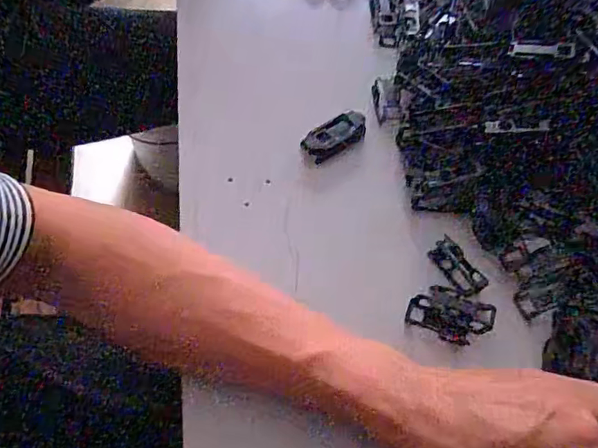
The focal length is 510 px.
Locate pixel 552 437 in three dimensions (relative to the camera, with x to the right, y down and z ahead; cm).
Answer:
(11.4, 9.6, 23.5)

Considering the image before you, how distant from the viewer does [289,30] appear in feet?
1.628

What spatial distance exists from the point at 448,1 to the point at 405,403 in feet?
1.121

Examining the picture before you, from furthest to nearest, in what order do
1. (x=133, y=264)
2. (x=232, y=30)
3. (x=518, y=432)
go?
(x=232, y=30) → (x=133, y=264) → (x=518, y=432)

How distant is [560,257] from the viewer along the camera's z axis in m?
0.337

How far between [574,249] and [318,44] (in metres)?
0.298

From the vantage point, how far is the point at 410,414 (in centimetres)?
25.1

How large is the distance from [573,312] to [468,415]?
0.417 ft

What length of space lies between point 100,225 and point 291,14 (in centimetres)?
30.2

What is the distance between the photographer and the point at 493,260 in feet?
1.113

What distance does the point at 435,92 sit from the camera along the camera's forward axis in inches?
14.84

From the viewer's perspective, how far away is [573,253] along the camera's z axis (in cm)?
33.6

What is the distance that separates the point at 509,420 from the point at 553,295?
0.391 feet

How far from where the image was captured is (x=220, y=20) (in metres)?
0.518

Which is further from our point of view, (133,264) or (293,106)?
(293,106)

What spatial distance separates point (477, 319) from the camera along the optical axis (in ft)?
1.058

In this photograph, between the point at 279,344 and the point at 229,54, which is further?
the point at 229,54

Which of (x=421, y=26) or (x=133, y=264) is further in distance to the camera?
(x=421, y=26)

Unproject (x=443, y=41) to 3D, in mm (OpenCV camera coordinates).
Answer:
(113, -144, 408)

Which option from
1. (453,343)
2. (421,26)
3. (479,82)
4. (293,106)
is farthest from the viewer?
(293,106)

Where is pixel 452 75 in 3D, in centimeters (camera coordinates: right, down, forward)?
(11.1, -10.9, 37.6)

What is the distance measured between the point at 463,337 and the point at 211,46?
395 mm

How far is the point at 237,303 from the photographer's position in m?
0.271
